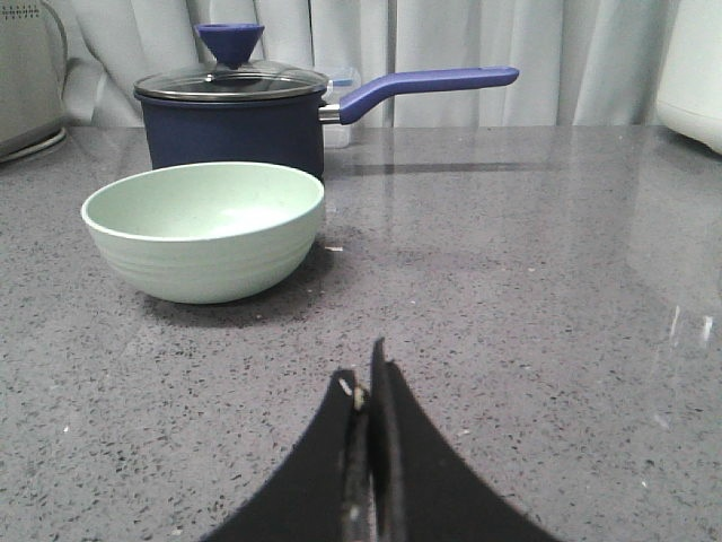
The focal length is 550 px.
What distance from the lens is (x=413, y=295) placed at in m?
0.33

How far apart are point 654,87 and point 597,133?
0.11 m

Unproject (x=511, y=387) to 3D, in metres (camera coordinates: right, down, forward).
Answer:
(0.069, 0.058, 0.250)

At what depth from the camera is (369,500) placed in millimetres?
103

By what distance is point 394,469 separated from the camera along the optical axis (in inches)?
3.00

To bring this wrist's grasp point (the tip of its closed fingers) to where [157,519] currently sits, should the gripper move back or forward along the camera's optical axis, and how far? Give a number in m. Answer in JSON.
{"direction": "forward", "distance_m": 0.073}

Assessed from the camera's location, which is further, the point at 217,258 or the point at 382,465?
the point at 217,258

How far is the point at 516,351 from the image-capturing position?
0.902ft

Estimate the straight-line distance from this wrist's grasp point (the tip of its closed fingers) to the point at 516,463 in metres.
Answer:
0.12

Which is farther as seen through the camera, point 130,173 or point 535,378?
point 130,173

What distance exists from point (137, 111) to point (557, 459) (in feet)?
2.44

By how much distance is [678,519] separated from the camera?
0.19 meters

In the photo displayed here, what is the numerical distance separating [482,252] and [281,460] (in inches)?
8.63

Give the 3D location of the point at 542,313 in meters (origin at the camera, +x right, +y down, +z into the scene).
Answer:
(0.102, 0.031, 0.308)

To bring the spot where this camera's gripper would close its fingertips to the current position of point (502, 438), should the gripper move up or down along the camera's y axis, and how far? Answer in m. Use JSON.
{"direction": "down", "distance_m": 0.040}

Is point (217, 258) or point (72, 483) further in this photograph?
point (217, 258)

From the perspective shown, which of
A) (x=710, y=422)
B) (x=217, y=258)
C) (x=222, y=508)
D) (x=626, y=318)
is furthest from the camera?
(x=626, y=318)

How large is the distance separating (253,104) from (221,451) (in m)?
0.29

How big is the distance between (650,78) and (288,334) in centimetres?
64.2

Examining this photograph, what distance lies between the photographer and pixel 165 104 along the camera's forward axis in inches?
17.24

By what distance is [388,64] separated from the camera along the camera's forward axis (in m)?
0.72

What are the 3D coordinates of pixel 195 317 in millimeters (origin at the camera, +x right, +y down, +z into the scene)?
(-90, 33, 308)

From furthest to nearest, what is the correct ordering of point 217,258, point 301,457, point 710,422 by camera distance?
point 217,258 → point 710,422 → point 301,457

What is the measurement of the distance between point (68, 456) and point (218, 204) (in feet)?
0.68

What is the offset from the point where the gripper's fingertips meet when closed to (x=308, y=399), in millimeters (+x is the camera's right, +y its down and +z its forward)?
(-24, 30, 128)

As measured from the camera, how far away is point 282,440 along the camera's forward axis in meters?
0.22

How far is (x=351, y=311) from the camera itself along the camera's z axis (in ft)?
1.02
